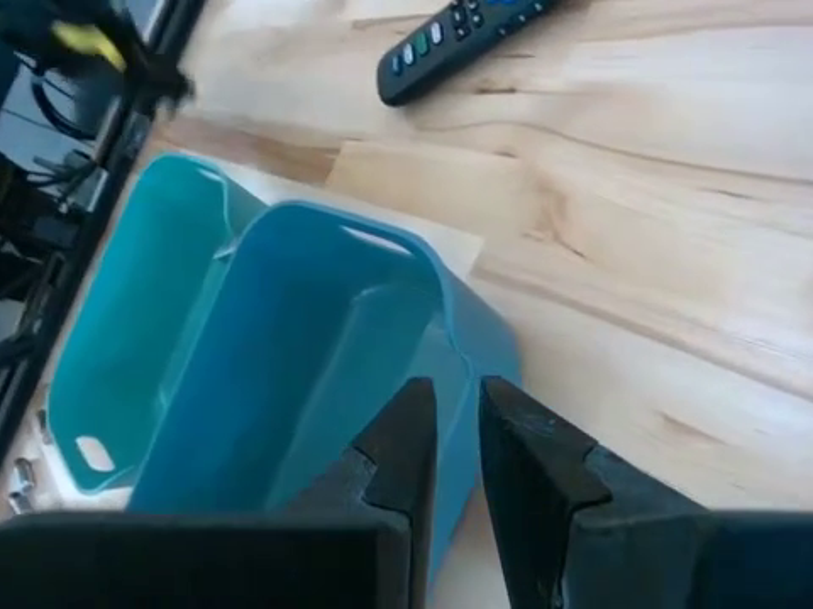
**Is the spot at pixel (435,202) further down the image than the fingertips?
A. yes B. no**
B

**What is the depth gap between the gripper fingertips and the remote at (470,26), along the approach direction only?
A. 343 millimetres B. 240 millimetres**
B

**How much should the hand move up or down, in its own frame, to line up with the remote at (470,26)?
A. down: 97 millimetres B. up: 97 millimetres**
B

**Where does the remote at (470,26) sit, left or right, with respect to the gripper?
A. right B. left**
A

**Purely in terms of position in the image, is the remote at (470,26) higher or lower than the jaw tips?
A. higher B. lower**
A

